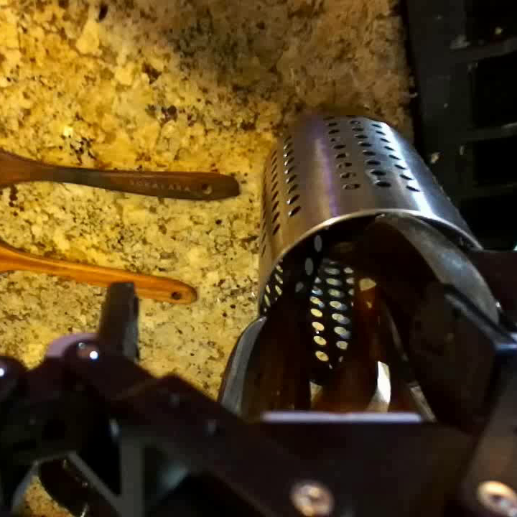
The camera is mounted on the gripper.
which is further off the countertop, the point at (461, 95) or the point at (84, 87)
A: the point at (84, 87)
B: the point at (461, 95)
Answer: B
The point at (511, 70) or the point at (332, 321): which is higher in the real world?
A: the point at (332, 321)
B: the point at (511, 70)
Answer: A
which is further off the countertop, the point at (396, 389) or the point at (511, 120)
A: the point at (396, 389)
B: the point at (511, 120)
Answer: A
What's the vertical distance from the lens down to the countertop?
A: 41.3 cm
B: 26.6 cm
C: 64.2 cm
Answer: A
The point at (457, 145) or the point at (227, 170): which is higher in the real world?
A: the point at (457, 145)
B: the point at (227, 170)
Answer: A
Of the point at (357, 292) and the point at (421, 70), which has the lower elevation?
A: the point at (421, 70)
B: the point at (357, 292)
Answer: A
